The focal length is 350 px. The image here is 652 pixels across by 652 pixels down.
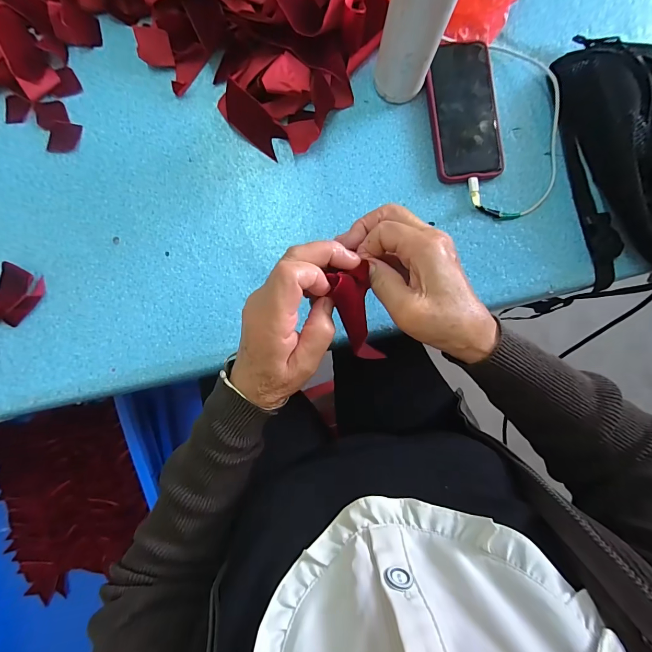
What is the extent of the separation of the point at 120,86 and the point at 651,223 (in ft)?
2.014

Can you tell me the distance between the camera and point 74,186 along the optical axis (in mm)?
404

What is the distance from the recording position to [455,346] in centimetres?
24.8

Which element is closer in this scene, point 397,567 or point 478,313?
point 397,567

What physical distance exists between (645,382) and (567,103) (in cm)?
124.1

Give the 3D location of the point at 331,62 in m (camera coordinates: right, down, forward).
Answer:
(0.006, -0.303, 0.404)

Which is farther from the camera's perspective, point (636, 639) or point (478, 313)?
point (478, 313)

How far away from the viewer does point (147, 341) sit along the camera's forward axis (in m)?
0.403

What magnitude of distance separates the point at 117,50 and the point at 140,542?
1.731 feet

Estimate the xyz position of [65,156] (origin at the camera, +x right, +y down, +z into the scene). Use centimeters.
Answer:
(-30.0, -19.5, 40.5)

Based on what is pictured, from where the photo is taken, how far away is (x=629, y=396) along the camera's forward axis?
1.261m

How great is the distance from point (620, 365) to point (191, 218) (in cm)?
143.5

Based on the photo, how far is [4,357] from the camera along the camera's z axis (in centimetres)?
39.4

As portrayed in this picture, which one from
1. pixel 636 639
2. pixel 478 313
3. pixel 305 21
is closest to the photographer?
pixel 636 639

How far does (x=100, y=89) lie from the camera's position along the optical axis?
1.337 ft

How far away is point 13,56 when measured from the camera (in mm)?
392

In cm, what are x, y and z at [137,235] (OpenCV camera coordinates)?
(-21.8, -10.4, 40.6)

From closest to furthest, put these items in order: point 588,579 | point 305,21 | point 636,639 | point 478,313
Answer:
1. point 636,639
2. point 588,579
3. point 478,313
4. point 305,21

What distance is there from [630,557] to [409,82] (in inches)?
17.70

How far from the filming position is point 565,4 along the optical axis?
1.428ft

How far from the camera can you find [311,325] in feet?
0.841

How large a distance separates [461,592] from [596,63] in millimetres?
521
